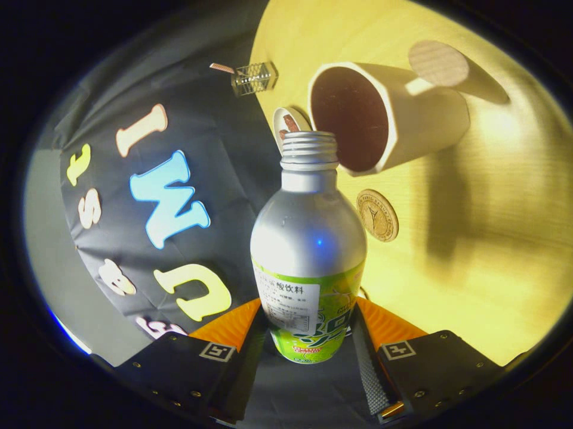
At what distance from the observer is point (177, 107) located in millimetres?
613

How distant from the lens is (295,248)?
82mm

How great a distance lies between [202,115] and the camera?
2.092ft

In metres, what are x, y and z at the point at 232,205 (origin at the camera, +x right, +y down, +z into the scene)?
(-0.195, -0.036, 0.688)

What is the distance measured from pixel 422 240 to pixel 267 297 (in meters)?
0.23

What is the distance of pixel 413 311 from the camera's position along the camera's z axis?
11.23 inches

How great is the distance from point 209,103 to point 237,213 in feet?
1.76

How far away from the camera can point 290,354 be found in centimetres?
11.9

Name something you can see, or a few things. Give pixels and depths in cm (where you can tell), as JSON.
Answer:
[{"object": "plain tan disc", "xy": [438, 62]}, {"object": "white cup", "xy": [399, 119]}, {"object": "gold emblem", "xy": [376, 214], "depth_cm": 29.3}, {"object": "silver bottle", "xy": [308, 238], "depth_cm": 8.1}, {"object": "clear little box", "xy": [254, 77]}, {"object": "black cloth wall", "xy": [160, 179], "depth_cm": 64.4}]

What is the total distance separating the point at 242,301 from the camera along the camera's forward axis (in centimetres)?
72.0

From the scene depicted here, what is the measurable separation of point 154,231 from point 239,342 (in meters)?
0.77

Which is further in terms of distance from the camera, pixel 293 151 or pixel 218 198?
pixel 218 198

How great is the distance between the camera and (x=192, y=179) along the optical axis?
0.66m

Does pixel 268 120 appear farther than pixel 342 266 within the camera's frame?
Yes

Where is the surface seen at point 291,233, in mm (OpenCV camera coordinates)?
(2, 9, 83)

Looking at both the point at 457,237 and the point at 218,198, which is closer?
the point at 457,237

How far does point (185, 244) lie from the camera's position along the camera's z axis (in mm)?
677

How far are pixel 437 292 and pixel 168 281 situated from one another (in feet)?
2.93
